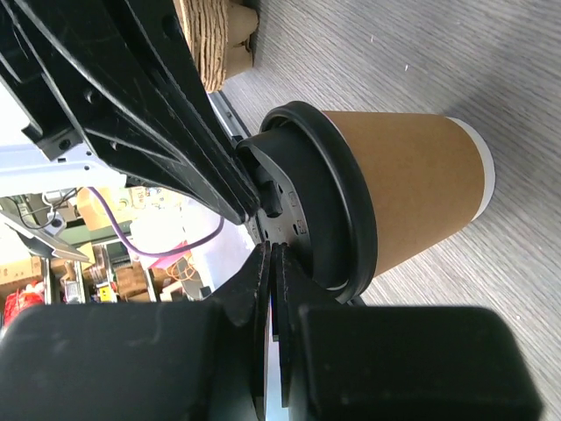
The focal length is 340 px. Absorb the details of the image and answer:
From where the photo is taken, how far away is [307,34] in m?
0.273

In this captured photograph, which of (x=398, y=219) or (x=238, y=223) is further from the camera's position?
(x=238, y=223)

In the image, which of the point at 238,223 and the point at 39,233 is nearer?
the point at 238,223

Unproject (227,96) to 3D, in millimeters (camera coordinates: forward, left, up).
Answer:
(470, 74, 155)

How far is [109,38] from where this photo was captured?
0.370 ft

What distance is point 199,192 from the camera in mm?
158

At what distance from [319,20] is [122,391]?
27.9cm

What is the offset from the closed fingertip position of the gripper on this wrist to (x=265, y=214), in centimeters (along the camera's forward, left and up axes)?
(0.4, 0.5, 1.6)

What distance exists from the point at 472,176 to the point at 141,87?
0.463 ft

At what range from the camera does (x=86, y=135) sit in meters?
0.149

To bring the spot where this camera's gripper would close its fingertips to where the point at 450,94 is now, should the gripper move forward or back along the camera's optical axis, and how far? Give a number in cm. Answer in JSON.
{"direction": "forward", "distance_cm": 2.5}

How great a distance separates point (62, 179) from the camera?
1.296 feet

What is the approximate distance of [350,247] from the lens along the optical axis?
0.385 ft

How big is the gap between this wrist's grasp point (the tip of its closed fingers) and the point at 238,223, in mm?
22

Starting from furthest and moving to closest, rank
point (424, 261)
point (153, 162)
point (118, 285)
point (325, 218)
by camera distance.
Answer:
point (118, 285) > point (424, 261) > point (153, 162) > point (325, 218)

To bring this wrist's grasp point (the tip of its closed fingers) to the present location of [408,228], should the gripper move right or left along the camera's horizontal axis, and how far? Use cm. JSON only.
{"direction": "right", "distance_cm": 5.0}

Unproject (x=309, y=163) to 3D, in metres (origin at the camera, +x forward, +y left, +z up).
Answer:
(0.118, -0.010, 0.016)

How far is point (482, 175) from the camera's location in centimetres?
15.6

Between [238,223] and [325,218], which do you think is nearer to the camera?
[325,218]

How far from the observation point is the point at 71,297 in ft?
12.626

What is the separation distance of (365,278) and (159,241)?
128.6 centimetres

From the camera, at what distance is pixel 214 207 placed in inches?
6.28

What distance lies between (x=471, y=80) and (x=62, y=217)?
102.1 centimetres

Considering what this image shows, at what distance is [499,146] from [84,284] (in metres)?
4.629

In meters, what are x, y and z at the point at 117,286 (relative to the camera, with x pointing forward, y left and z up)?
(4.015, 1.929, -0.896)

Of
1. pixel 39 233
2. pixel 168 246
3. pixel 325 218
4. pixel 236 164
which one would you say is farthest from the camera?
pixel 168 246

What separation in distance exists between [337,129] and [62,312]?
0.103 meters
